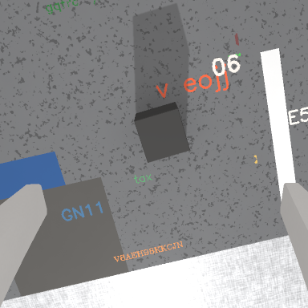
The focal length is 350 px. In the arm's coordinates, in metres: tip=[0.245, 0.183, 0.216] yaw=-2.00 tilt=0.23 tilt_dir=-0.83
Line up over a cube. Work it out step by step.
Cube: pixel (161, 132)
Where the gripper would land: (156, 115)
Gap right in the image ≈ 0.004 m
Gap up in the image ≈ -0.016 m
Image right, in the arm's axes = (cos(yaw), sin(yaw)) = (cos(-2.00), sin(-2.00)) = (-0.416, -0.909)
Image up, in the arm's axes = (-sin(yaw), cos(yaw)) = (0.909, -0.416)
Move = gap right × image right + gap up × image up = 0.004 × (-0.416, -0.909) + (-0.016) × (0.909, -0.416) = (-0.016, 0.003) m
Goal = tip + move = (0.245, 0.183) + (-0.016, 0.003) = (0.229, 0.186) m
Distance to move = √((-0.016)² + 0.003²) = 0.016 m
Already lined up (within 0.02 m)? 0.016 < 0.02, so yes
